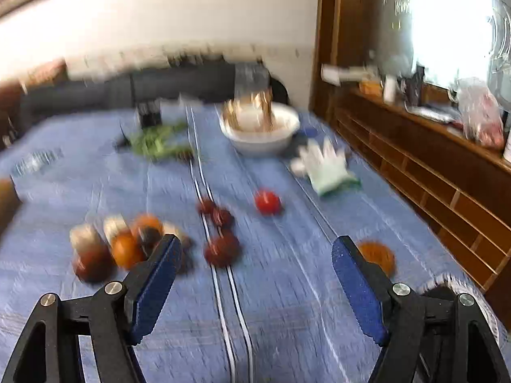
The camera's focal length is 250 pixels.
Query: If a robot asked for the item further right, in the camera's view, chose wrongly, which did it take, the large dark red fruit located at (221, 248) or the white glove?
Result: the large dark red fruit
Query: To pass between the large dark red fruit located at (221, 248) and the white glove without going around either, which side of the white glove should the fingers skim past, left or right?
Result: left
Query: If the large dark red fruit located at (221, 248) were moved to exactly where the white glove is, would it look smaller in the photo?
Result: yes
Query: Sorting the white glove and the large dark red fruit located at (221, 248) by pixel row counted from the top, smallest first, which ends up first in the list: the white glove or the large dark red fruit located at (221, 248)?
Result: the white glove
